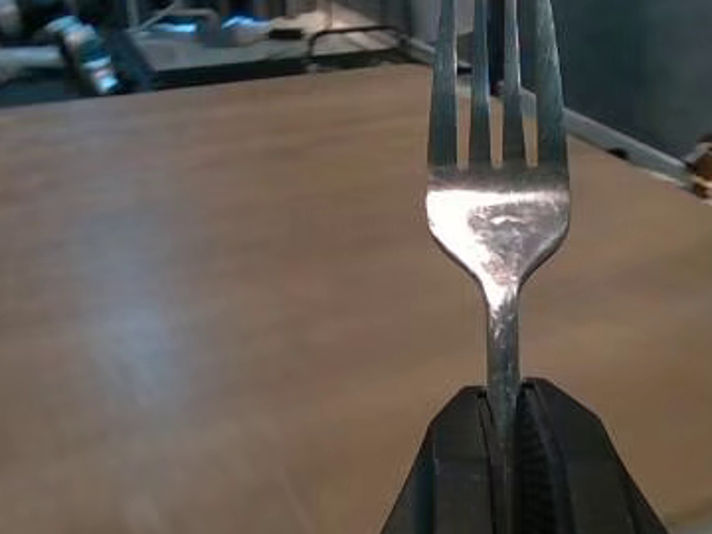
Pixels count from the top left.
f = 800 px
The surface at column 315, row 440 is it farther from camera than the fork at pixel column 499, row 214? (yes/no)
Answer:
Yes.
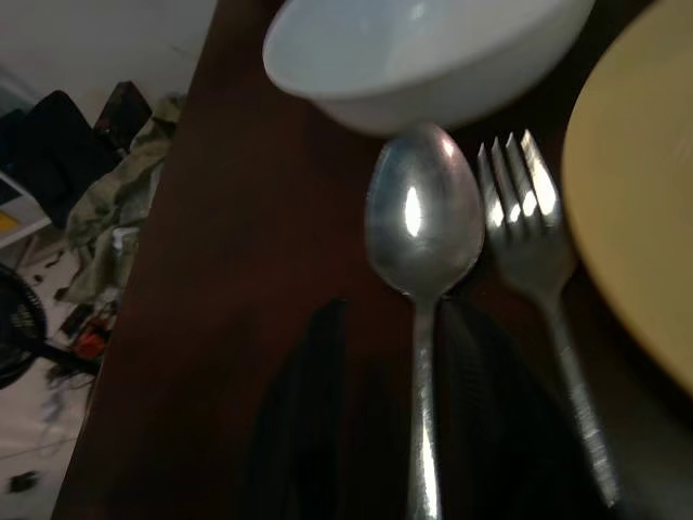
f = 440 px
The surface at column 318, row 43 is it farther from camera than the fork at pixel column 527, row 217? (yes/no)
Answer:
Yes.
